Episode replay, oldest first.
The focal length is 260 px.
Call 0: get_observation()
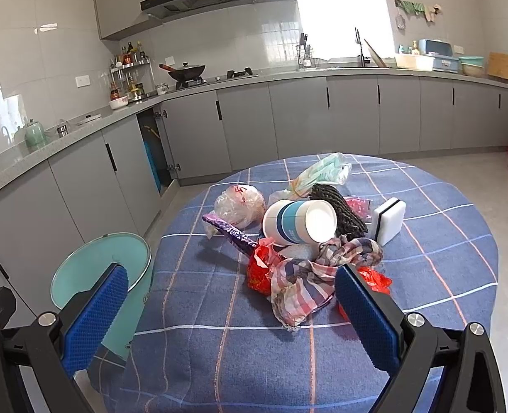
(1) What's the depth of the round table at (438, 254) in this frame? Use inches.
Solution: 11.7
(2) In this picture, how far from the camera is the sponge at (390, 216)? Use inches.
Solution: 12.7
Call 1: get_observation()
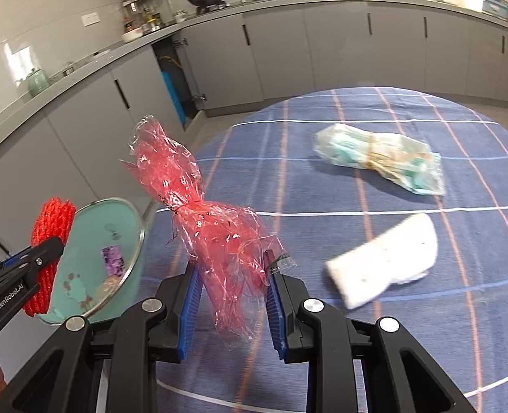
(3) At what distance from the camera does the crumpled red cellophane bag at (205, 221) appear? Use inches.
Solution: 4.5
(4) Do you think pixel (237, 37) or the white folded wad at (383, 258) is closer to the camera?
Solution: white folded wad at (383, 258)
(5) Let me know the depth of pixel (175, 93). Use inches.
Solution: 64.1
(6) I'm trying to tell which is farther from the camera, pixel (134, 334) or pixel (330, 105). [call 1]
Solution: pixel (330, 105)
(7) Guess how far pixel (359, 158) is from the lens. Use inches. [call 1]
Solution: 10.5
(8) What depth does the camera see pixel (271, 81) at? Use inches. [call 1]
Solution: 63.9
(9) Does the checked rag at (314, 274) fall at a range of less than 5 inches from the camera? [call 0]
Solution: No
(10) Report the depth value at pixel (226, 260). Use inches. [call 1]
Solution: 4.2
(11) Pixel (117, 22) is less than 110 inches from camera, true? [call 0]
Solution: Yes
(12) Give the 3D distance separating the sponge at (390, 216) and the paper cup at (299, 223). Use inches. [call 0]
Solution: 5.4
